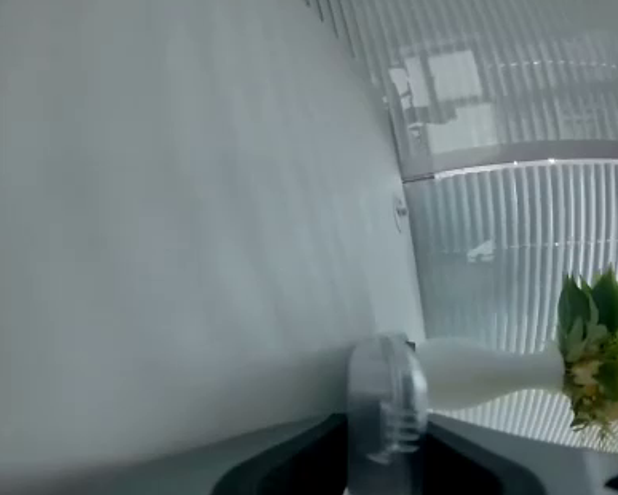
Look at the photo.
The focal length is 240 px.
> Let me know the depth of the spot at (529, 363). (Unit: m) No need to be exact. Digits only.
0.18
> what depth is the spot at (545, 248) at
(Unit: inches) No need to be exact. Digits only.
12
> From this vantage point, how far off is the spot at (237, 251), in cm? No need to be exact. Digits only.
9
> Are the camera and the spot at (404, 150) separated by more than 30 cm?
yep
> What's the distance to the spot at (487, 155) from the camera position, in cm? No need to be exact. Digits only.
32
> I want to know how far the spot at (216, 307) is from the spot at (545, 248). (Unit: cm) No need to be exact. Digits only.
48
